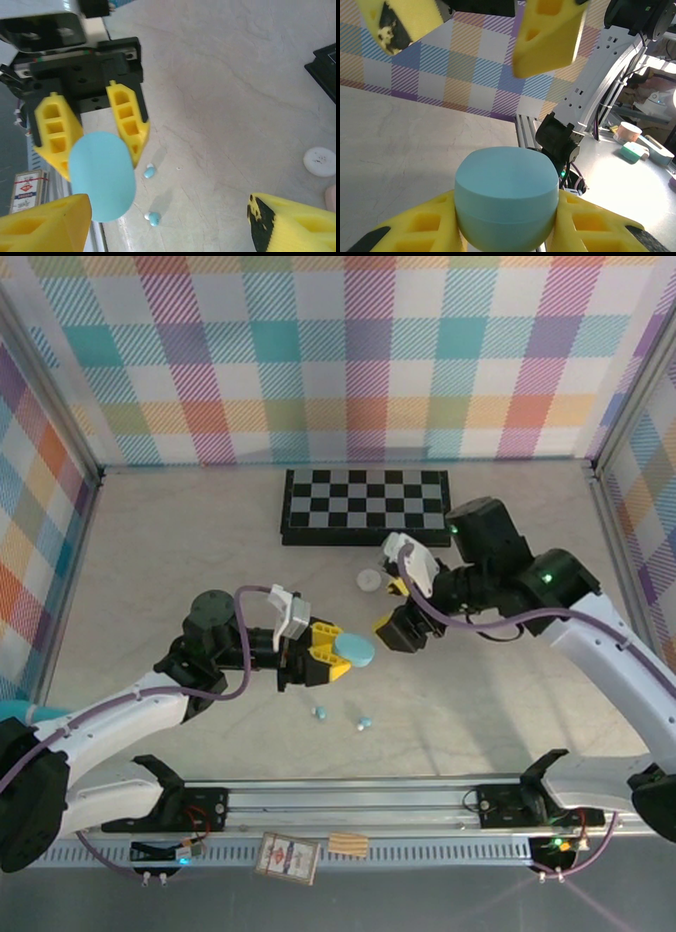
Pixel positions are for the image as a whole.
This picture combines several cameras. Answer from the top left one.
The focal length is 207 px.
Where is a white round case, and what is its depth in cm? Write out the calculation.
Location: (320, 161)
Opposite edges: (319, 147), (319, 176)
Span in the image = 176 - 147 = 29 px
True span ≈ 4.7 cm
Distance from the camera = focal length · true span / span in the image = 207 · 4.7 / 29 = 33.5 cm
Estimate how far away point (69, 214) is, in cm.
7.5
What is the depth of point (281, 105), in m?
0.397
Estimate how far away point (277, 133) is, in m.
0.376
